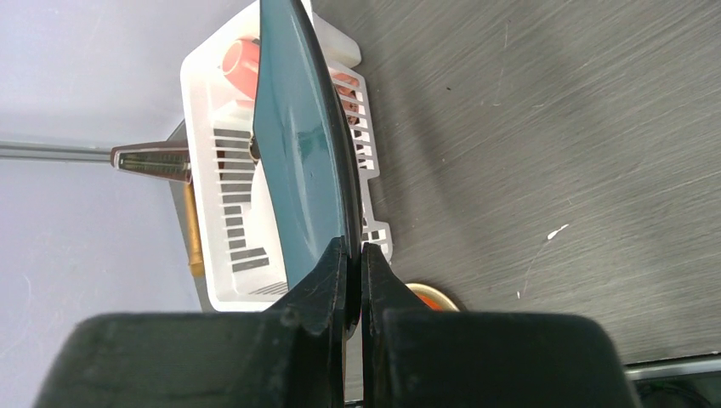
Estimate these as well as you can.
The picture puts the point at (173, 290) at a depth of 95.3 centimeters.
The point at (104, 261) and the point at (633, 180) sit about 102.6 centimeters from each other.
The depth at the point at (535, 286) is 43.2 centimeters.
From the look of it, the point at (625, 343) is 38.0 centimeters from the camera.
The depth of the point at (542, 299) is 42.8 centimeters.
